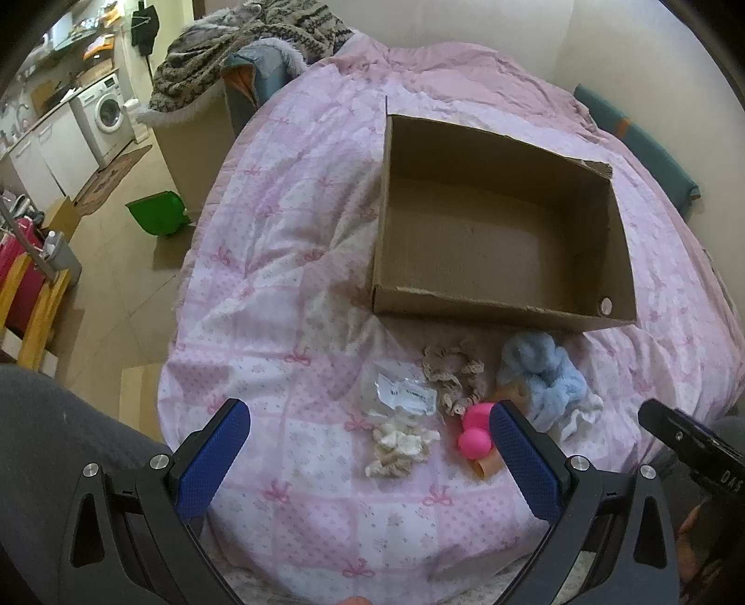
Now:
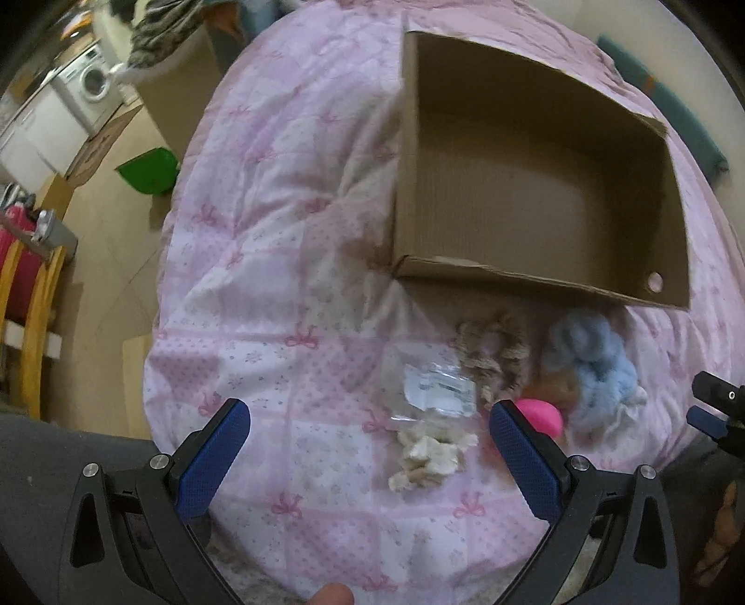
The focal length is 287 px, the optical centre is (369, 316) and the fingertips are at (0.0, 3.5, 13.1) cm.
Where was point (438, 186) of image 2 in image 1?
[409, 240]
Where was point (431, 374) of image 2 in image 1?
[400, 383]
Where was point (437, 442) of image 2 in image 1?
[404, 434]
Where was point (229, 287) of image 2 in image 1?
[242, 313]
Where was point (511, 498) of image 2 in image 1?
[477, 492]
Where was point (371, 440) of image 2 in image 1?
[351, 437]
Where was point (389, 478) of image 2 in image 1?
[366, 467]
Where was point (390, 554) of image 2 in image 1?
[366, 537]
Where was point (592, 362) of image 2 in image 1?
[540, 373]
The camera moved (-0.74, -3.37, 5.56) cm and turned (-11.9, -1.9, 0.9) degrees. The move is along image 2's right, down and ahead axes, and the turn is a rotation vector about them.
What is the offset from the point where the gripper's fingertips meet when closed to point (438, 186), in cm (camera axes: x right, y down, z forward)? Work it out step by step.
Match in image 1: (409, 240)
Lens distortion: too large to triangulate
Estimated depth ≈ 23.6 cm
Right of the camera ≈ 6.3 cm
Down from the camera ≈ -11.8 cm
Offset = (right, down, depth) - fingertips = (6.3, -11.8, 23.6) - (0.0, 3.5, 13.1) = (6.3, -15.3, 10.5) cm
Between the fingers? no
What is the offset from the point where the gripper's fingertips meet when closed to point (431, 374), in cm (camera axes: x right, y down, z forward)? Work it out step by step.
Match in image 1: (400, 383)
Lens distortion: small
Without the rotation = (400, 383) rotated by (11.9, 1.9, -0.9) degrees = (409, 322)
Parallax in y = 322 - 374 = -52 px
Pixels from centre = 322 - 316 = 6 px
Depth = (focal length × move down - pixels from centre × move ahead) / parallax = (287 × (-3.37) - 6 × 5.56) / (-52) = (-967.19 - 33.36) / (-52) = -1000.55 / (-52) = 19.2 cm
Right of the camera ≈ 4.3 cm
Down from the camera ≈ 4.0 cm
Offset = (right, down, depth) - fingertips = (4.3, 4.0, 19.2) - (0.0, 3.5, 13.1) = (4.3, 0.5, 6.1) cm
Between the fingers? no
